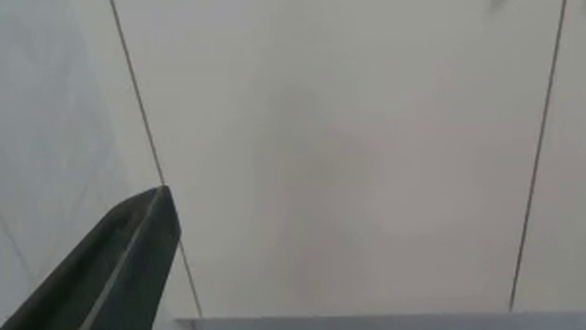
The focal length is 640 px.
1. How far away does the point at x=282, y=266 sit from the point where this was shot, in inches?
29 inches
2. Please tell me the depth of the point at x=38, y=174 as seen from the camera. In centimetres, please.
52 centimetres
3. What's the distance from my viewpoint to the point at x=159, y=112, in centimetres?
62 centimetres
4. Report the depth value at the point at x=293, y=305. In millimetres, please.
769 millimetres
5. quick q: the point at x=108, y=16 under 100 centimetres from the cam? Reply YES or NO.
YES
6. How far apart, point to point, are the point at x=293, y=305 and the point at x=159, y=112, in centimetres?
29 centimetres
